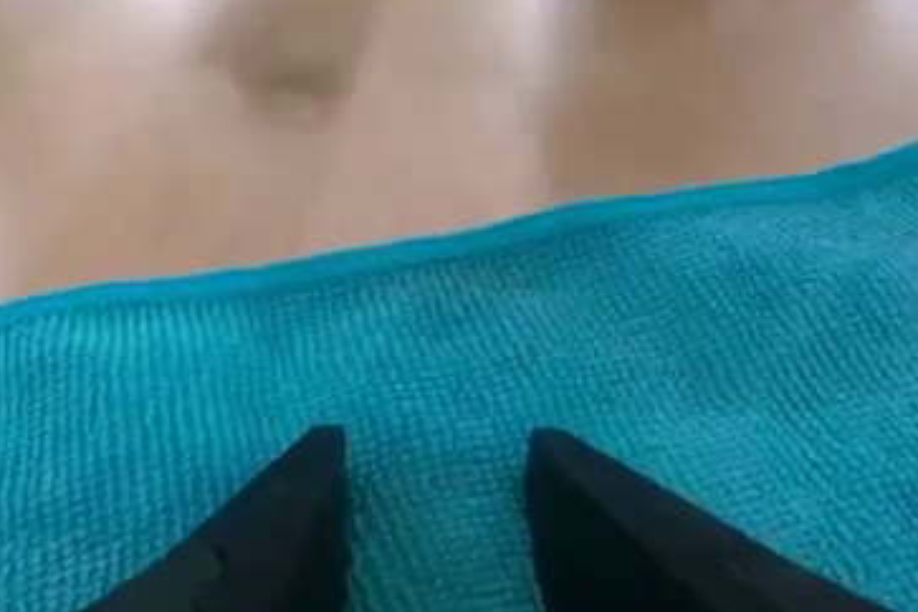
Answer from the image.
Input: The teal cloth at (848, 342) - up or down from the gripper's centerline in the wrist image?
Output: up
Input: Would you say the teal cloth is left or right of the gripper?
Output: right
Input: From the tips of the fingers, how far forward along the approach axis is the teal cloth?
Output: about 1.9 cm
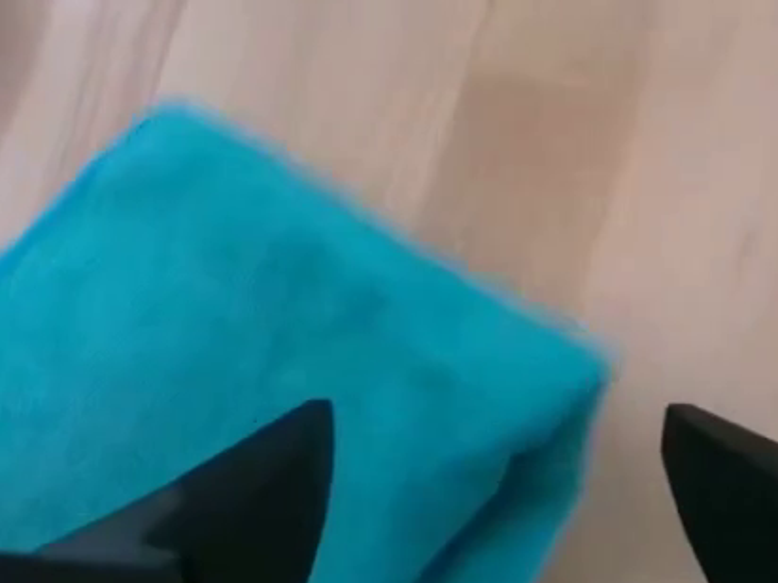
Input: The teal cloth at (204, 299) - up or down from the gripper's centerline in the wrist image?
Output: up
Input: Would you say the teal cloth is left or right of the gripper?
Output: left
Input: From the tips of the fingers, how far forward along the approach axis is the teal cloth?
Output: about 4.5 cm
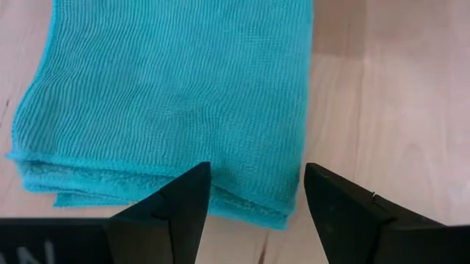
Input: The teal cloth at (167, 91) - up or down from the gripper's centerline in the wrist image?
Output: up
Input: Would you say the teal cloth is left or right of the gripper?
Output: left
Input: From the tips of the fingers, how far forward along the approach axis is the teal cloth?
Output: about 3.3 cm
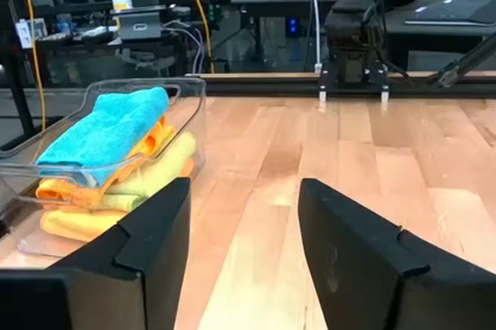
Input: Would you say the orange cloth at (63, 190) is left or right of the gripper?
Output: left
Input: From the tips of the fingers, how far forward along the approach axis is the orange cloth at (63, 190)?
Output: about 22.8 cm
